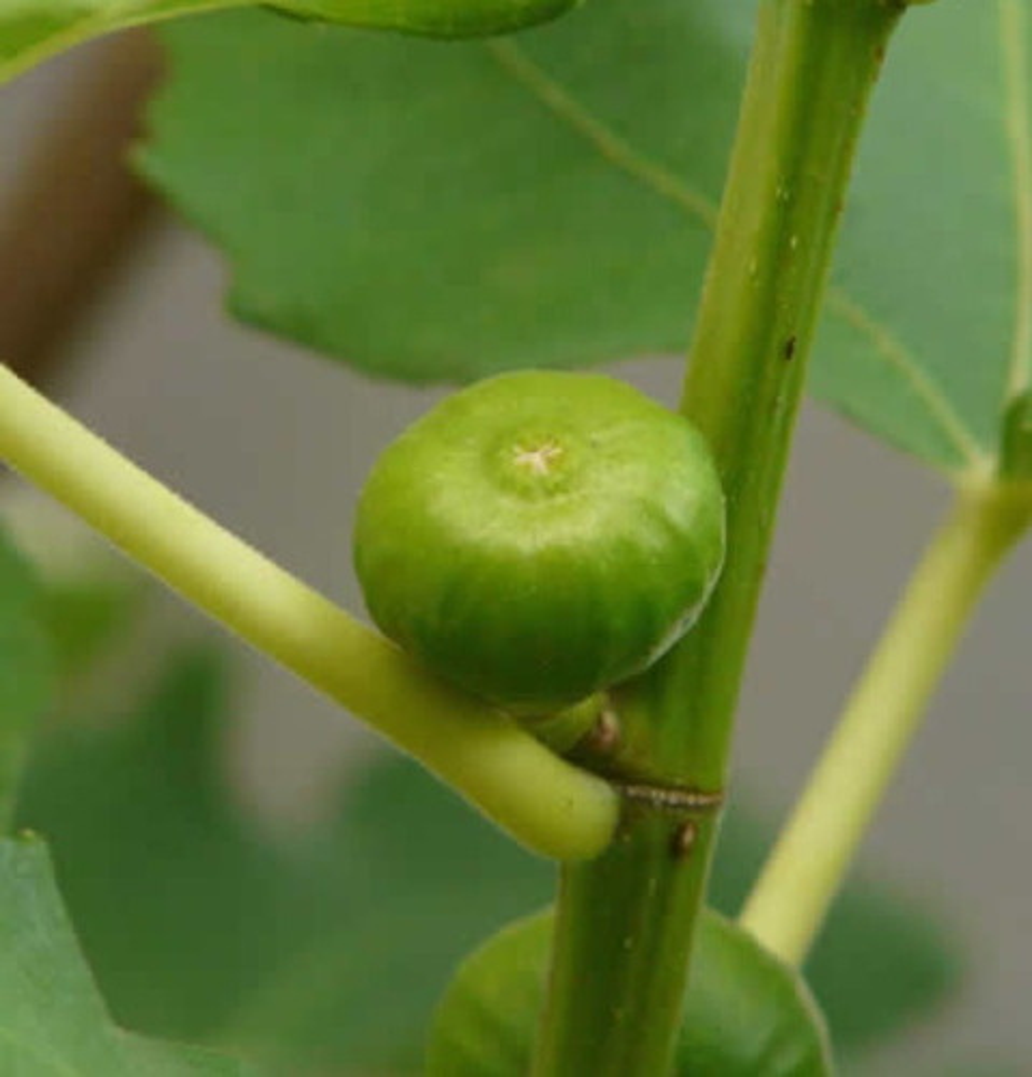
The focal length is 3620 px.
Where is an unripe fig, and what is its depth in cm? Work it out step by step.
Location: (541, 535)
Edge pixels: (360, 582), (718, 492)
Size in the image = sqrt((718 - 360)^2 + (582 - 492)^2) = 369 px
Real size: about 2.2 cm
Depth = focal length * real size / size in the image = 3620 * 2.2 / 369 = 21.6 cm
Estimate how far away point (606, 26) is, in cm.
30.1
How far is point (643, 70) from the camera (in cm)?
30.7
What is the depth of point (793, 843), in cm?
27.9
